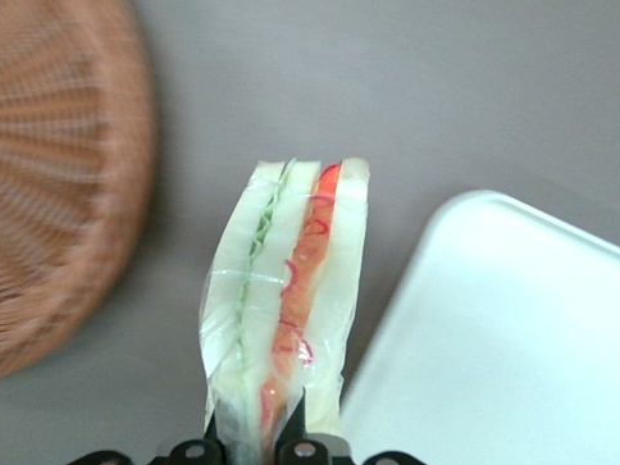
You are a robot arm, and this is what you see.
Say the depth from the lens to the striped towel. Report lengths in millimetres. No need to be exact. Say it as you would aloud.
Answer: not in the image
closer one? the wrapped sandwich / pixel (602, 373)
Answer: the wrapped sandwich
